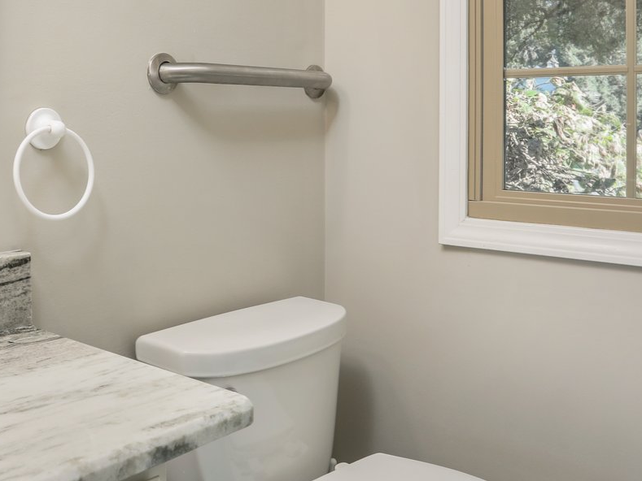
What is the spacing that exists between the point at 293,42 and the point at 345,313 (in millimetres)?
626

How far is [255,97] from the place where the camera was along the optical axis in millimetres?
1674

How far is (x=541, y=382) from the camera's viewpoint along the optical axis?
1663 mm

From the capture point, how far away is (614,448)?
5.25 feet

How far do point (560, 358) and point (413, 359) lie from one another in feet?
1.09

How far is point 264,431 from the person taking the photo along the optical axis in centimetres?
145

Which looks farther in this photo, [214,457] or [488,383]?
[488,383]

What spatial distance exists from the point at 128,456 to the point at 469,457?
113 centimetres

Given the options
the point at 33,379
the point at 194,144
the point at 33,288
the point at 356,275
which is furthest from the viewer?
the point at 356,275

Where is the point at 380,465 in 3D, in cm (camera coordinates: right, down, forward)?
(10, 39, 148)

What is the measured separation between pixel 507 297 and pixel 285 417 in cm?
53

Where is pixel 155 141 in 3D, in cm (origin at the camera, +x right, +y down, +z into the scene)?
(-33, -19, 146)

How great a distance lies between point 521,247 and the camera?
1632mm

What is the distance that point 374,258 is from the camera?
6.09 feet

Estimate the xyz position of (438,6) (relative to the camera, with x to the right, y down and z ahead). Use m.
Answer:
(0.25, -0.52, 1.66)

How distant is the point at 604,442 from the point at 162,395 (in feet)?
3.26

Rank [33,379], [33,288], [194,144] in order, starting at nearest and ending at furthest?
1. [33,379]
2. [33,288]
3. [194,144]

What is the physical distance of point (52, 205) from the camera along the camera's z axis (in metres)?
1.30

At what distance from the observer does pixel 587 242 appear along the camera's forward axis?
1570mm

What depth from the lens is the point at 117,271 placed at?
1432 millimetres

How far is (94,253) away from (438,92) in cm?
81

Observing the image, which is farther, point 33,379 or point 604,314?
point 604,314
